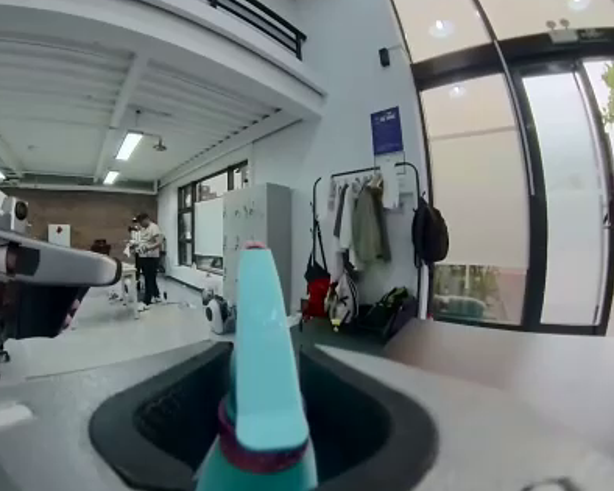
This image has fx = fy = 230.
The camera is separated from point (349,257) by 6.5 ft.
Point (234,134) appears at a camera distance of 11.0 ft.
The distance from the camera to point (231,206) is 9.5 ft.
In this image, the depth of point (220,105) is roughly 8.1 ft.
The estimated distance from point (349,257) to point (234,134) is 9.0 ft.
